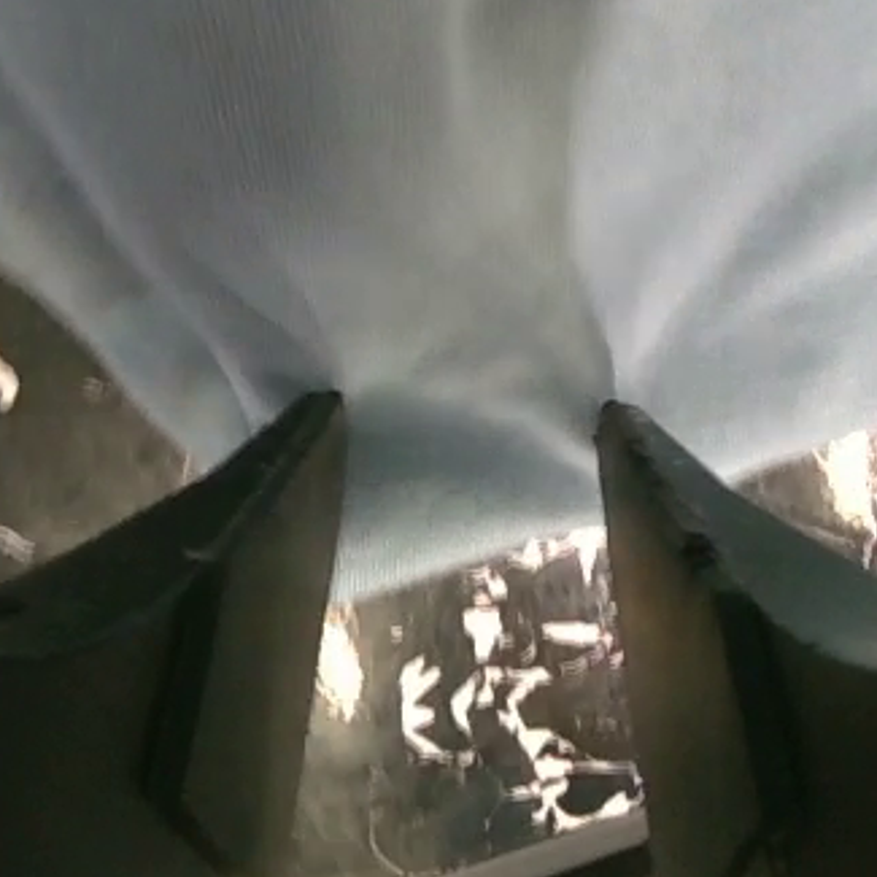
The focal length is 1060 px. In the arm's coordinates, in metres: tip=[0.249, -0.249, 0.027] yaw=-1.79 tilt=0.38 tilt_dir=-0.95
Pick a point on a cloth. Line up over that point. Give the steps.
Cloth: at (775, 36)
Where the gripper would land: (466, 419)
Error right in the picture ≈ 0.034 m
Error up in the picture ≈ 0.057 m
Picture right, in the arm's axes = (cos(yaw), sin(yaw)) = (cos(-1.79), sin(-1.79)) = (-0.217, -0.976)
Picture up, in the arm's axes = (-sin(yaw), cos(yaw)) = (0.976, -0.217)
Move = error right × picture right + error up × picture up = 0.034 × (-0.217, -0.976) + 0.057 × (0.976, -0.217) = (0.048, -0.046) m
Goal = tip + move = (0.249, -0.249) + (0.048, -0.046) = (0.297, -0.295) m
Length of the move = √(0.048² + (-0.046)²) = 0.066 m
Lined up before moving (within 0.02 m)? 0.066 ≥ 0.02, so no
